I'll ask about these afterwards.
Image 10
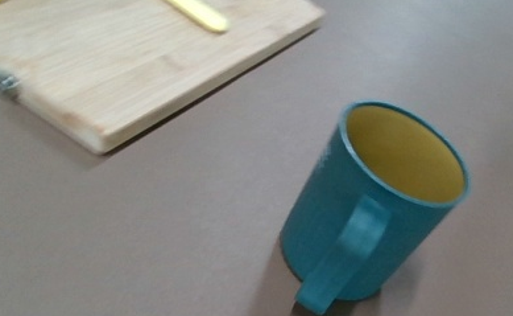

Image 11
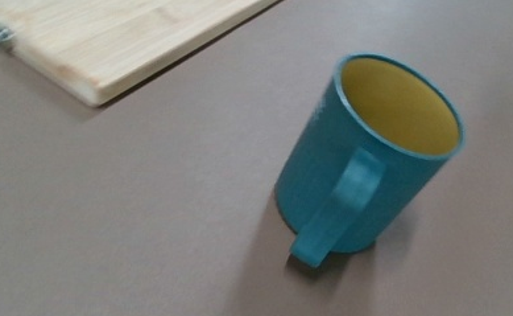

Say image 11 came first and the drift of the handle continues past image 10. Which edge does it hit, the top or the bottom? The bottom
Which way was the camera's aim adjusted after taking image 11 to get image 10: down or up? Up
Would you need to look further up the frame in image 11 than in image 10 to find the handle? Yes
